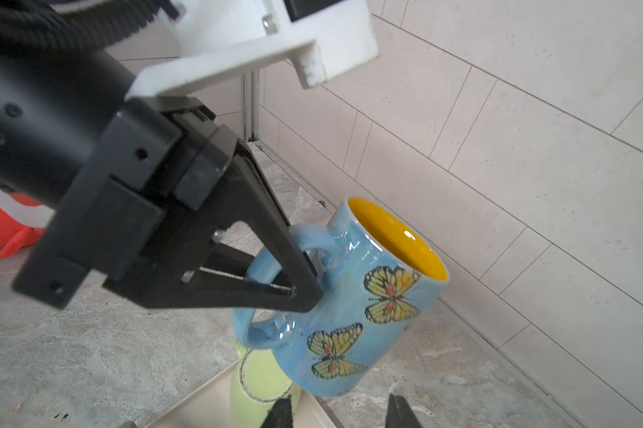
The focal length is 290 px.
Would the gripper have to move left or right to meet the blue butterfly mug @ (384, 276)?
I'm going with right.
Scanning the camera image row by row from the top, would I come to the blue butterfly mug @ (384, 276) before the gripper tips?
Yes.
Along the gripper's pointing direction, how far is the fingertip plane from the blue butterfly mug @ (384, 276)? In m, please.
Roughly 0.074 metres ahead of the tips.
